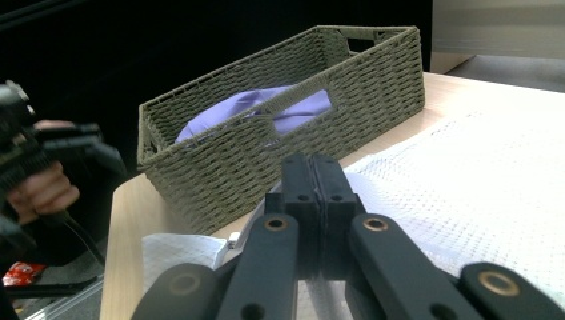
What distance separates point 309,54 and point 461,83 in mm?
288

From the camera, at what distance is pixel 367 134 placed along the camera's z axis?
0.40 m

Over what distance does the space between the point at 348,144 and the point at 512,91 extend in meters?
0.23

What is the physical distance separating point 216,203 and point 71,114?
88.3 centimetres

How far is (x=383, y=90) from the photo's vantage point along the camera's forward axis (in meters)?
0.38

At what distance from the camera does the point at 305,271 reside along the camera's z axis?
0.267ft

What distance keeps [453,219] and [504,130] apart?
15.2 centimetres

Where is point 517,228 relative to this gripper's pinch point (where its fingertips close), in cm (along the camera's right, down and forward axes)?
(18.6, 5.1, 12.4)

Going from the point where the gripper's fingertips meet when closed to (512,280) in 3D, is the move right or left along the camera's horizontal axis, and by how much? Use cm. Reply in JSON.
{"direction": "right", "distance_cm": 3.3}

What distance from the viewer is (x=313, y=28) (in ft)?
1.93

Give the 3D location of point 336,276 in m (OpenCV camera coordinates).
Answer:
(0.015, 0.033, 0.080)

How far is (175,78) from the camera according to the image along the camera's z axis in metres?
1.03

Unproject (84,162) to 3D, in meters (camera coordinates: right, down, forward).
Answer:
(-0.207, 0.003, 0.301)

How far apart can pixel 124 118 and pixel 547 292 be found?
1.11m

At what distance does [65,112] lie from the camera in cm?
94.1

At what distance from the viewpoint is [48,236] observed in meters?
1.14

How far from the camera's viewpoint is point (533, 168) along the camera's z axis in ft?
0.91

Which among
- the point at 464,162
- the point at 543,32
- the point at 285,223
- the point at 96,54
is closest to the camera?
the point at 285,223

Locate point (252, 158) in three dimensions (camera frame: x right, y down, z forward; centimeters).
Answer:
(-3.5, -0.2, 34.6)

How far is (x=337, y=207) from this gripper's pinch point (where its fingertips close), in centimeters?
3.5

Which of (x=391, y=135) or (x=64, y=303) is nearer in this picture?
(x=391, y=135)

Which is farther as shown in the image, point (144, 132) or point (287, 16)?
point (287, 16)

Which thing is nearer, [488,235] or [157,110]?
[488,235]

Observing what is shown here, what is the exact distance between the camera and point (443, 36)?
4.792 feet

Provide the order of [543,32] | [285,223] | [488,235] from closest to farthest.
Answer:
1. [285,223]
2. [488,235]
3. [543,32]

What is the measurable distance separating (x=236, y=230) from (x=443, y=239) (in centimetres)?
22.0

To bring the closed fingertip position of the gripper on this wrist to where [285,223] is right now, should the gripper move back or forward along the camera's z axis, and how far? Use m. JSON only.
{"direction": "back", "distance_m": 0.041}
